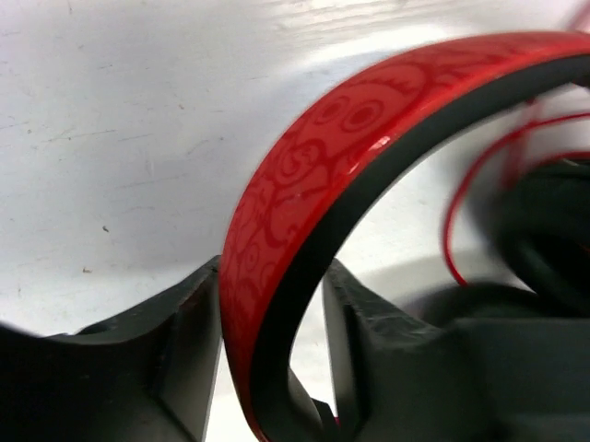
Suppose someone mistakenly exchanged the positions of the black-padded earcup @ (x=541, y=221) and the headphones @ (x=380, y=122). Would the headphones end up on the left or right of the black-padded earcup from this camera's view? -> right
Suppose the black-padded earcup is pushed on its left side, camera view. Does it slide toward the headphones? -> no
Rebuilding this photo as paper cutout layers, should the black-padded earcup be placed in front of the headphones? -> no
